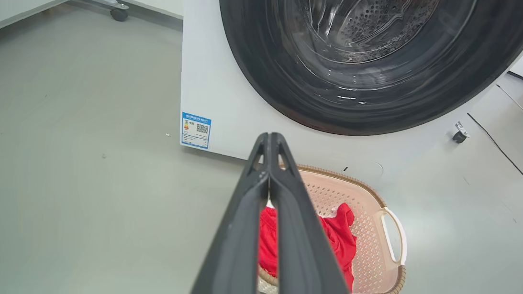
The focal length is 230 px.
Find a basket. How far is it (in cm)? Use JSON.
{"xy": [379, 271], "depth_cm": 43.8}
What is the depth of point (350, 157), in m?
0.594
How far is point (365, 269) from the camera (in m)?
0.465
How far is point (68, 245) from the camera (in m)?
0.395
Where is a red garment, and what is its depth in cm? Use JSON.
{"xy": [337, 225], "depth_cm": 53.2}
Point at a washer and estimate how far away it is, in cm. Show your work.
Position in the image: (350, 43)
Opposite edges: (182, 65), (510, 65)
Span in pixels = 510 - 182 = 328 px
True span ~ 60.9 cm
Depth = focal length * true span / span in pixels = 230 * 60.9 / 328 = 42.7 cm
